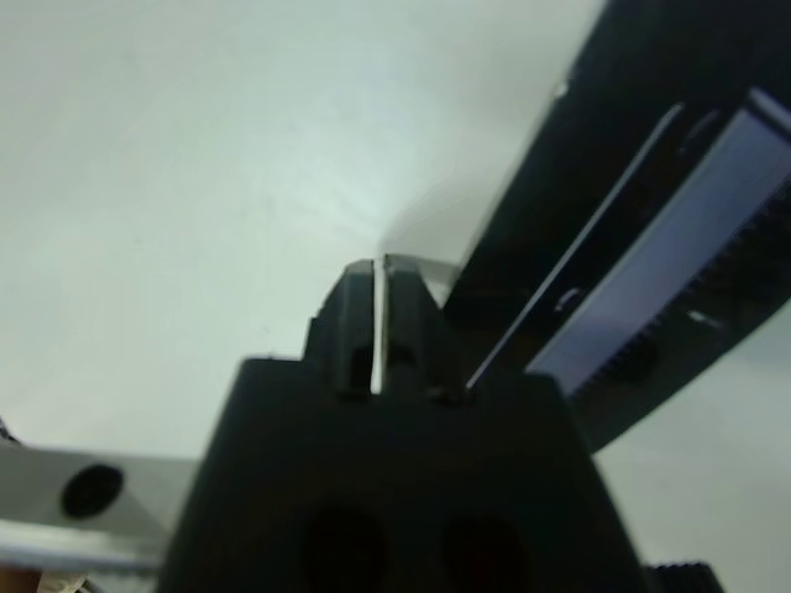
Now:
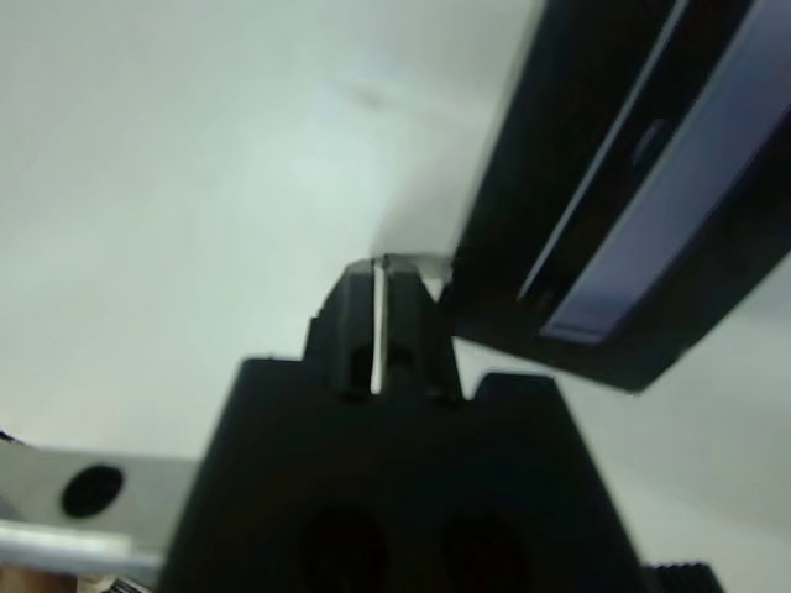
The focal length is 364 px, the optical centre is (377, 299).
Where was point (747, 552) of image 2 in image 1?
out of view
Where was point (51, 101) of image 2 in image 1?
[186, 225]
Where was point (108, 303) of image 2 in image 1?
[179, 362]
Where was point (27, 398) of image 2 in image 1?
[64, 412]
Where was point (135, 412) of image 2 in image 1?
[167, 445]
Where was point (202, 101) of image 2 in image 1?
[313, 258]
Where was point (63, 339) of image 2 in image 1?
[123, 377]
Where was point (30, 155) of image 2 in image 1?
[153, 252]
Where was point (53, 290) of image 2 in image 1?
[131, 342]
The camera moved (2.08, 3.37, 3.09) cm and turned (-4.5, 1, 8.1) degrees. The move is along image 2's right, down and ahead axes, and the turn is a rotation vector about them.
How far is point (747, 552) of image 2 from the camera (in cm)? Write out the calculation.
Same point in image 1: out of view, so can't triangulate
Estimated depth ≈ 17.1 cm
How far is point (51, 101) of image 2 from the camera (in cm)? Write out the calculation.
Same point in image 1: (186, 225)
Lens distortion: too large to triangulate
Estimated depth ≈ 11.4 cm
